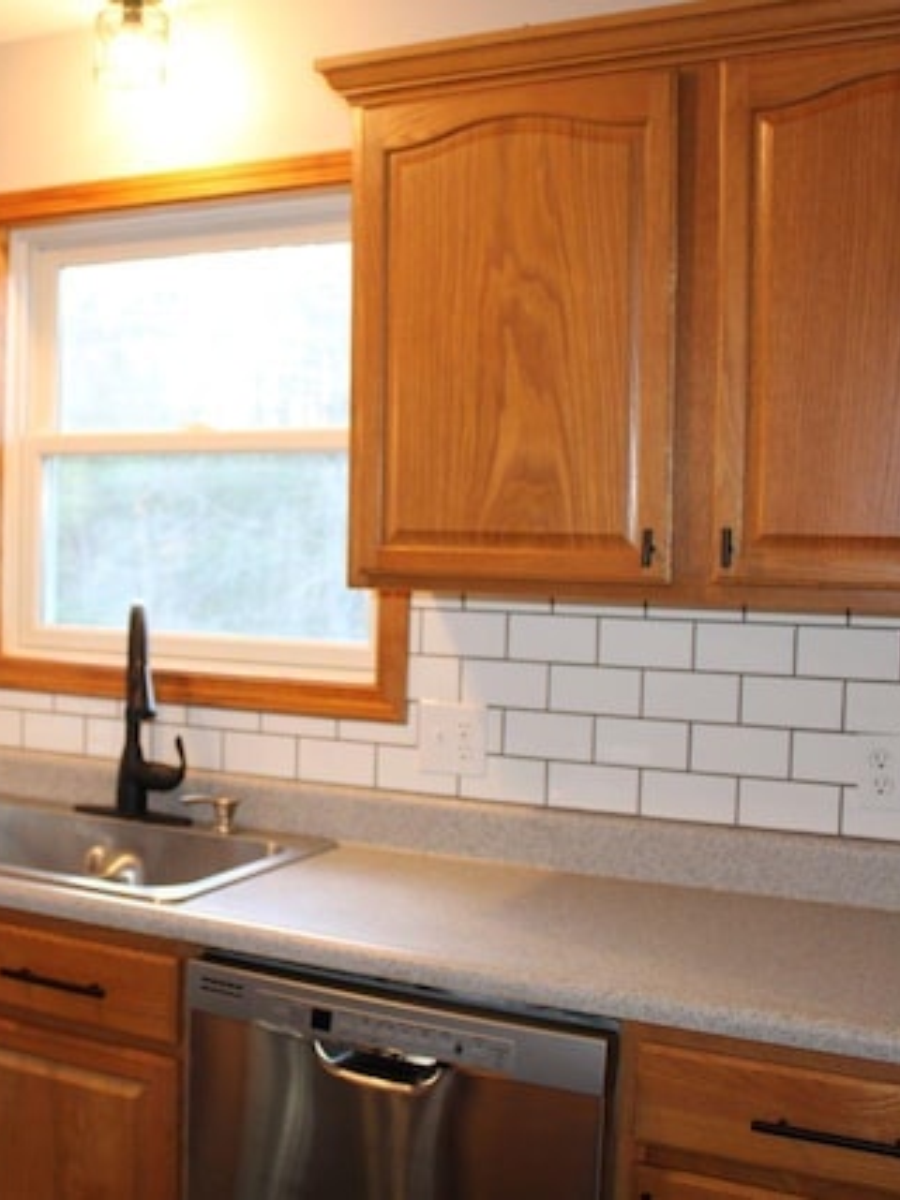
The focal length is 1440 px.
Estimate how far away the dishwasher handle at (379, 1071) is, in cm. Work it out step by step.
Edges: (311, 1047), (447, 1071)
True span ≈ 18.5 cm
Span in pixels = sqrt((447 - 311)^2 + (1071 - 1047)^2) = 138 px
Distance from the camera = focal length * true span / span in pixels = 1440 * 18.5 / 138 = 193.0 cm
